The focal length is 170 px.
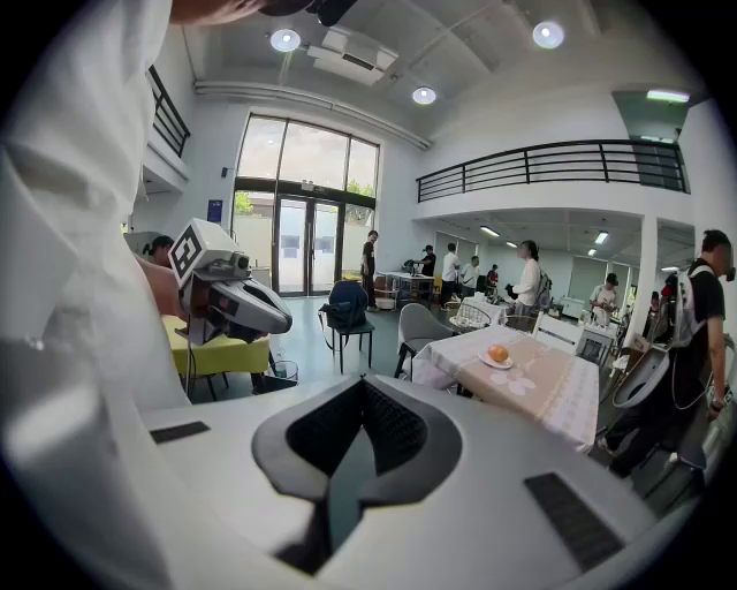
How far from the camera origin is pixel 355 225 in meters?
4.378

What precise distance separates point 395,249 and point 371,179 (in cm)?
205.4

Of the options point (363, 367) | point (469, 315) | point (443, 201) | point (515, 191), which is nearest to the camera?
point (363, 367)

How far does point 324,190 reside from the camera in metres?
3.768

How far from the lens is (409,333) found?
1.186m

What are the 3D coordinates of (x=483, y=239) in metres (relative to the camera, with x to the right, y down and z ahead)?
(4.109, -1.868, 5.470)

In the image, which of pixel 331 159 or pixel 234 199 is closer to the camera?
pixel 234 199

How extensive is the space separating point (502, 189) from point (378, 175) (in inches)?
120.00

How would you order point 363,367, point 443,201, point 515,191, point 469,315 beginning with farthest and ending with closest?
point 443,201
point 515,191
point 469,315
point 363,367

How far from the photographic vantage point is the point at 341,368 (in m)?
1.544

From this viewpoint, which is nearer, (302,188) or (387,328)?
(387,328)

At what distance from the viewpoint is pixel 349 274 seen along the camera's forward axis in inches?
180.40

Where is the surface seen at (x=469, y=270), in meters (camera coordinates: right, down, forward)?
(2.520, -0.523, 3.997)

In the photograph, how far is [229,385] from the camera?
1215mm

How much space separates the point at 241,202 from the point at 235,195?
20.8 cm

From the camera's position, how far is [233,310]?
169mm

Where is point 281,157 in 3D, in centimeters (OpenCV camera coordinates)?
(-196.3, -302.2, 312.1)

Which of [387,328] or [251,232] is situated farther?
[251,232]

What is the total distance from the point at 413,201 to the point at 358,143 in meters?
2.220

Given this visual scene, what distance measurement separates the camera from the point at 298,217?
3742 millimetres

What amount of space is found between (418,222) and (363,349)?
13.990 feet

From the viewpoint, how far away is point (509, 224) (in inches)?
145.42

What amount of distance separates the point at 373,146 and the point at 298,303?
4.602 m
